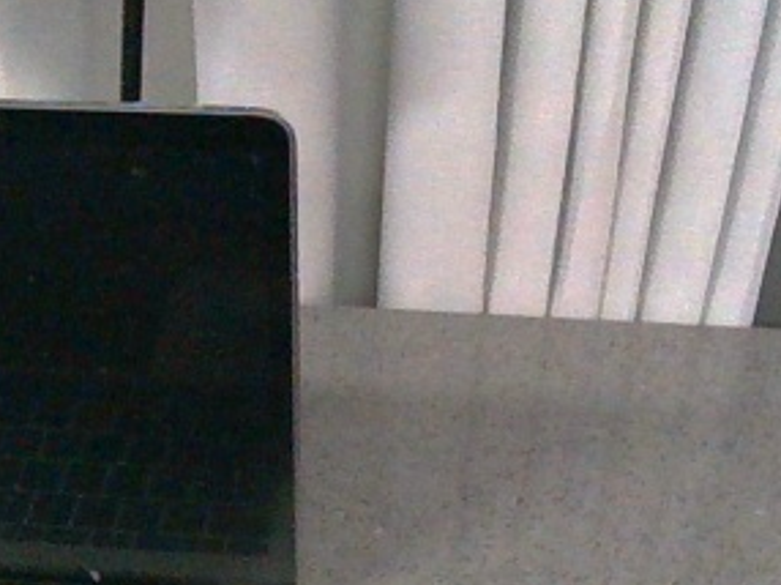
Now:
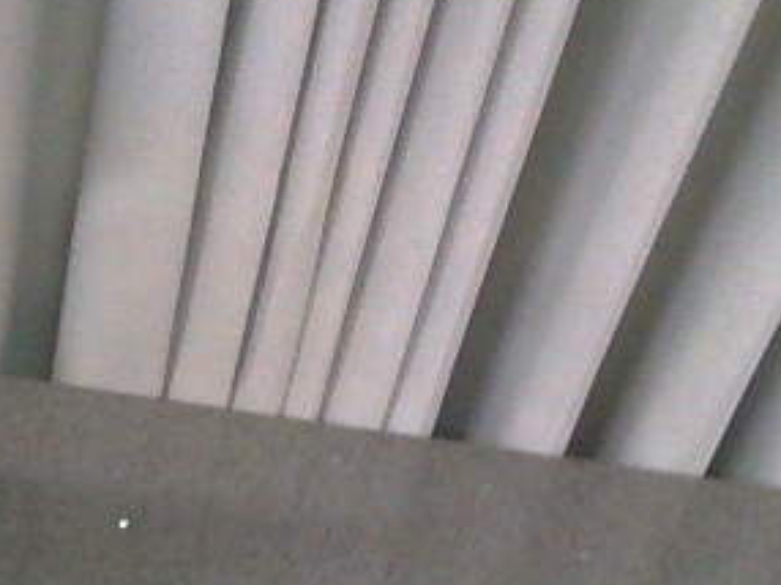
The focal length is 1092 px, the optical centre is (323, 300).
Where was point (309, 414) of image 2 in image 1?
[627, 313]
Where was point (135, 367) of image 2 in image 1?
[456, 285]
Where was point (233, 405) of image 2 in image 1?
[551, 312]
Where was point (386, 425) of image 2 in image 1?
[705, 317]
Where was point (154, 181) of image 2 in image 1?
[457, 105]
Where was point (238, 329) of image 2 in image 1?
[549, 238]
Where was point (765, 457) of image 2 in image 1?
out of view
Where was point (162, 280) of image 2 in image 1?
[473, 199]
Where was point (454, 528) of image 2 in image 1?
out of view
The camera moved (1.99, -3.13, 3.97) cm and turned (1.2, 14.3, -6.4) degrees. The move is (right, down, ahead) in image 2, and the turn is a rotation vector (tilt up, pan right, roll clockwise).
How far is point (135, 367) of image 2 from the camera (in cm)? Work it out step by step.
Same point in image 1: (456, 285)
Lens distortion: small
With the camera's turn undone = (456, 285) rotated by (-1.2, -14.3, 6.4) degrees = (182, 308)
Shift in y = 308 − 367 = -59 px
Pixels from centre = 308 − 300 = 8 px
Depth = (focal length × move down − pixels from centre × move ahead) ÷ shift = (1092 × (-3.13) − 8 × 3.97) ÷ (-59) = (-3417.96 − 31.76) ÷ (-59) = -3449.72 ÷ (-59) = 58.5 cm
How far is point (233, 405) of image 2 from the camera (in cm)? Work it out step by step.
Same point in image 1: (551, 312)
Lens distortion: small
With the camera's turn undone = (551, 312) rotated by (-1.2, -14.3, 6.4) degrees = (272, 344)
Shift in y = 344 − 405 = -61 px
Pixels from centre = 344 − 300 = 44 px
Depth = (focal length × move down − pixels from centre × move ahead) ÷ shift = (1092 × (-3.13) − 44 × 3.97) ÷ (-61) = (-3417.96 − 174.68) ÷ (-61) = -3592.64 ÷ (-61) = 58.9 cm
